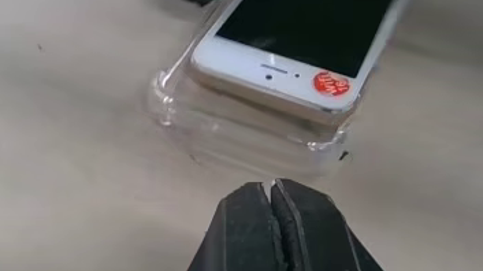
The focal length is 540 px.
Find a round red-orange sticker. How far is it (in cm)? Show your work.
Pixel: (329, 84)
Edges: (314, 78), (347, 91)
Apparent size = sqrt((347 - 314)**2 + (91 - 78)**2) = 35 px
Real size ~ 1.1 cm
Distance = focal length * real size / apparent size = 540 * 1.1 / 35 = 17.0 cm
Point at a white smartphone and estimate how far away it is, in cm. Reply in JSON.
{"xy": [298, 40], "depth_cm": 17.1}
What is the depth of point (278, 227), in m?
0.077
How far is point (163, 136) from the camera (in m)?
0.155
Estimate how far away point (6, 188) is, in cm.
13.8
